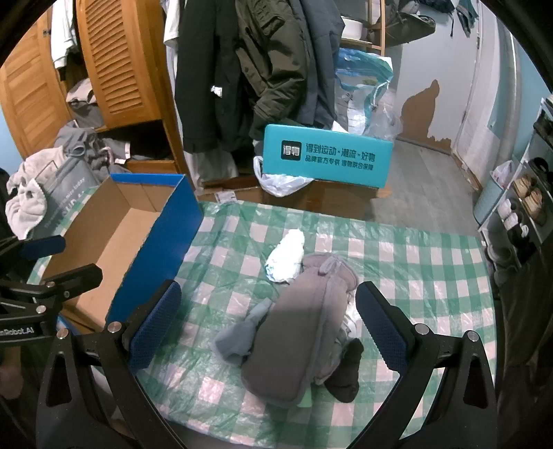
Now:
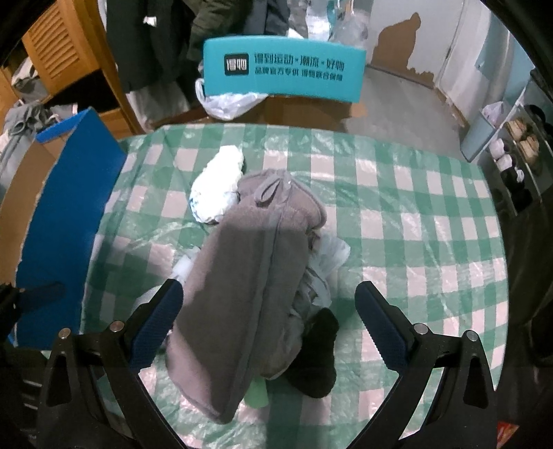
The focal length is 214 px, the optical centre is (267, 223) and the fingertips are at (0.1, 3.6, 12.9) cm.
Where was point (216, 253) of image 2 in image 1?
[292, 302]
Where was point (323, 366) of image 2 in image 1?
[351, 378]
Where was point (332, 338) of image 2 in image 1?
[359, 358]
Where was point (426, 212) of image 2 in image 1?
[427, 279]
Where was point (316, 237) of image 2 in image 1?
[351, 296]
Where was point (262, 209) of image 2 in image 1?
[322, 277]
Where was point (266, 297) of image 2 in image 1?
[324, 329]
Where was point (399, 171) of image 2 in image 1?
[410, 249]
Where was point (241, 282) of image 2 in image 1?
[307, 320]
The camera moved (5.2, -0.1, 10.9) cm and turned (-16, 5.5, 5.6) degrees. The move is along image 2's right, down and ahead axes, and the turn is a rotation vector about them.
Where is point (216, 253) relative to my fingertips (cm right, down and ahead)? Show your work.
Match in image 1: (292, 302)
Lens distortion: small
Corrected for the turn = (292, 302) rotated by (16, -5.5, -5.6) degrees = (275, 237)
Parallax in x = 275 - 216 = 59 px
Pixels from centre = 275 - 267 = 8 px
Depth = (focal length · move right - pixels from centre · move ahead) / parallax = (214 · 5.2 - 8 · 10.9) / 59 = (1112.8 - 87.2) / 59 = 1025.6 / 59 = 17.4 cm
Right of the camera = (x - centre x) · depth / focal length = (216 - 267) · 17.4 / 214 = -4.1 cm
Down from the camera = (y - centre y) · depth / focal length = (253 - 223) · 17.4 / 214 = 2.4 cm
Offset = (right, down, depth) - fingertips = (-4.1, 2.4, 17.4) - (0.1, 3.6, 12.9) = (-4.2, -1.2, 4.5) cm
Between the fingers? no
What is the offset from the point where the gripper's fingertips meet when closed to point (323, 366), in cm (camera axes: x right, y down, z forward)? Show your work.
Match in image 1: (351, 378)
Lens distortion: too large to triangulate
Depth ≈ 14.2 cm
Right of the camera ≈ 4.6 cm
Down from the camera ≈ 11.7 cm
Offset = (right, down, depth) - fingertips = (4.6, 11.7, 14.2) - (0.1, 3.6, 12.9) = (4.5, 8.1, 1.3) cm
Between the fingers? no
